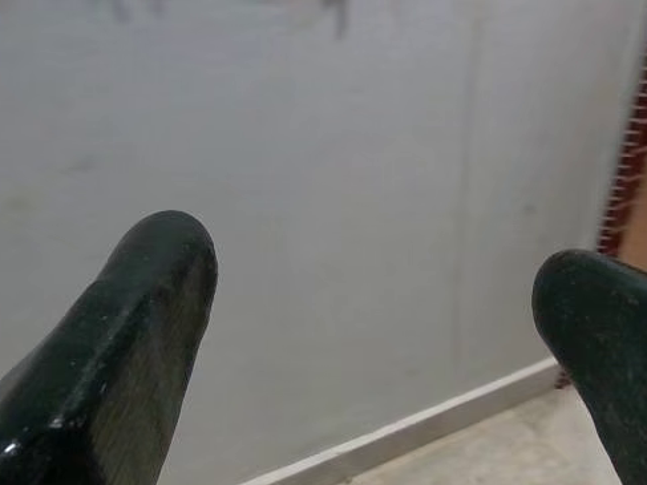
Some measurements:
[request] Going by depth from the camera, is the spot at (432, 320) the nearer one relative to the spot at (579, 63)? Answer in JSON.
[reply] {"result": false}
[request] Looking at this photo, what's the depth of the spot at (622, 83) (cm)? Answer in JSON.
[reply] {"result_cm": 81.4}
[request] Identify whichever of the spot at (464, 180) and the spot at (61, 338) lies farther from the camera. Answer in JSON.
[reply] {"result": "spot at (464, 180)"}
